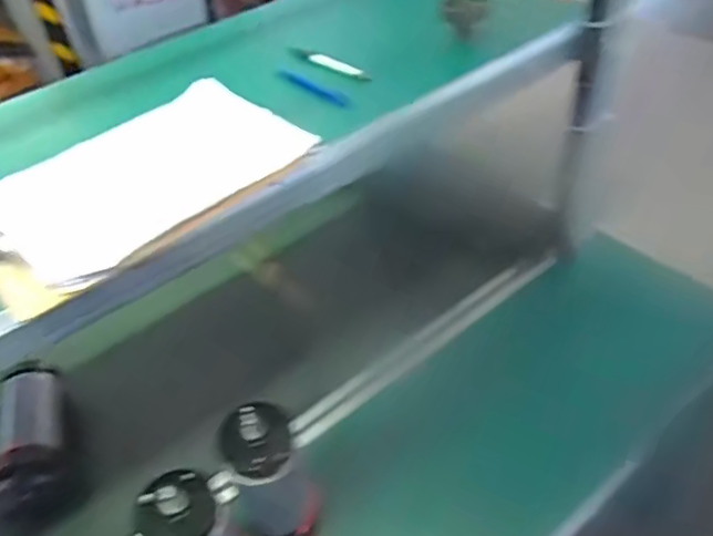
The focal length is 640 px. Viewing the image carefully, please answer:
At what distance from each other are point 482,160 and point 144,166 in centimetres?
57.4

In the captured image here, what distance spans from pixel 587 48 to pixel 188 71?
0.728 m

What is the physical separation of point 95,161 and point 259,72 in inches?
21.88

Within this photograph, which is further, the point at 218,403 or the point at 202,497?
the point at 218,403

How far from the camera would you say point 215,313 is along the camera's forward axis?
1.173 meters

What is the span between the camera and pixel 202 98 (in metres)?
0.773

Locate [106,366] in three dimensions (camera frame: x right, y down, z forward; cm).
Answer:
(-45.0, 17.6, 114.4)

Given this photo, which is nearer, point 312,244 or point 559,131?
point 559,131

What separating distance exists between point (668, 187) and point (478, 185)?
37.8 centimetres

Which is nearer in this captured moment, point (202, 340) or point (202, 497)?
point (202, 497)

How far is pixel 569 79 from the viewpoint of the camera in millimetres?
910

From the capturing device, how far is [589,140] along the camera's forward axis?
3.349 ft

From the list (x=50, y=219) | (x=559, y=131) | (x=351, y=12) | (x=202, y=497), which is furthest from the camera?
(x=351, y=12)

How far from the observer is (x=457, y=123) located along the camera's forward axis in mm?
1031

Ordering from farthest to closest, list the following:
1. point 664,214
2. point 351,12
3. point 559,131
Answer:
point 664,214
point 351,12
point 559,131

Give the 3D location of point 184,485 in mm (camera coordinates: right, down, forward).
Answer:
(-171, 216, 629)

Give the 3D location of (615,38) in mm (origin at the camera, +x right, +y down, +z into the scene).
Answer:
(339, -301, 832)

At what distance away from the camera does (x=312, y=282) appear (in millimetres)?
1165

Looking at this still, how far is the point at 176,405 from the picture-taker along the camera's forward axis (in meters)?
1.190

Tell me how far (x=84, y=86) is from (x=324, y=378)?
70.1 centimetres

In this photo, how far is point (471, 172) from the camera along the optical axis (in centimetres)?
110.2

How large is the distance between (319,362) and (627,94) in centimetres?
70.2

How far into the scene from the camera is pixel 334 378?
4.018 ft
